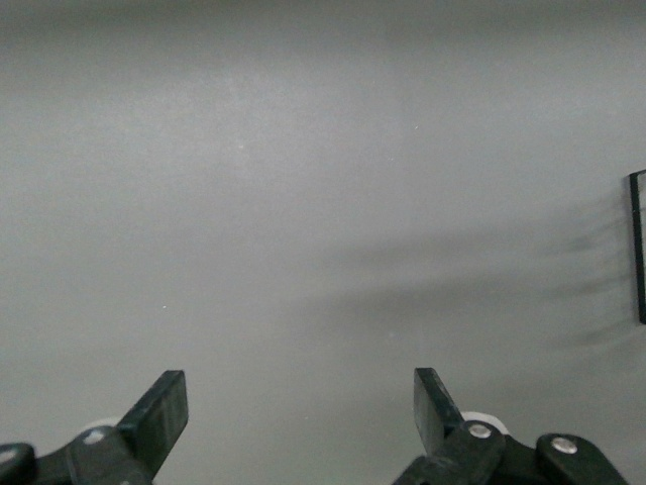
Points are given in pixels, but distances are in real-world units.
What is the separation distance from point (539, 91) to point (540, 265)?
23.6 centimetres

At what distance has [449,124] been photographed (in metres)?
0.516

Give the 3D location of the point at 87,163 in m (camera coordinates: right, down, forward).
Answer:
(-0.315, -0.110, 0.512)

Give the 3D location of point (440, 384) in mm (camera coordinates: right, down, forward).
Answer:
(39, 47, 134)

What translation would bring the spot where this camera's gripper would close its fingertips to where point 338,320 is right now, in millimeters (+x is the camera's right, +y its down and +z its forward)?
(28, 44, 398)

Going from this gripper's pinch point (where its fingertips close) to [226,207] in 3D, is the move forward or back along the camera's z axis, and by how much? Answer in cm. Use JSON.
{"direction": "forward", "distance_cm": 36.4}

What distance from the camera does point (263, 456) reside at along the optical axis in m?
0.600

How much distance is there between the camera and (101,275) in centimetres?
54.0

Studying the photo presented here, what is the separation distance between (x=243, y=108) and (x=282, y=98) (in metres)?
0.051

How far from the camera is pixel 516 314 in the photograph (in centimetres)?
56.9

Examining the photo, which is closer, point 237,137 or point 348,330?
point 237,137

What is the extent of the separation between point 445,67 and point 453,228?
0.212m

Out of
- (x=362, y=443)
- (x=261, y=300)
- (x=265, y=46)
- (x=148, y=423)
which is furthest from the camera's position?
(x=362, y=443)

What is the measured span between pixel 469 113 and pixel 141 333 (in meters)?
0.546

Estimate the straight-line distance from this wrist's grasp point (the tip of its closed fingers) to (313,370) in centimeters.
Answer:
42.8

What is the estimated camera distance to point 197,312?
55.5cm

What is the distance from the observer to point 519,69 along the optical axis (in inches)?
19.86

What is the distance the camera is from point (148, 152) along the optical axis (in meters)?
0.511

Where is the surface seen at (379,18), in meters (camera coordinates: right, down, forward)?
(0.067, -0.287, 0.489)

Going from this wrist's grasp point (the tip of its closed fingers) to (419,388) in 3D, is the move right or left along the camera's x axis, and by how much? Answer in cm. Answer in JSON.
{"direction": "right", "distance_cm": 4.4}

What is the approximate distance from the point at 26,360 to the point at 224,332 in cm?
28.9

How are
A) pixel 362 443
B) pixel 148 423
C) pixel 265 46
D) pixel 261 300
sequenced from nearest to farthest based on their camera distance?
pixel 148 423, pixel 265 46, pixel 261 300, pixel 362 443

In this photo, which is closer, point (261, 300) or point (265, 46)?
point (265, 46)

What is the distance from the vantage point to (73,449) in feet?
0.333

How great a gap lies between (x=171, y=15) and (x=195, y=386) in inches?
19.77

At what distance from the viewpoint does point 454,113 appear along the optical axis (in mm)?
513

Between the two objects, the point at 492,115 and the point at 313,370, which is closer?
the point at 492,115
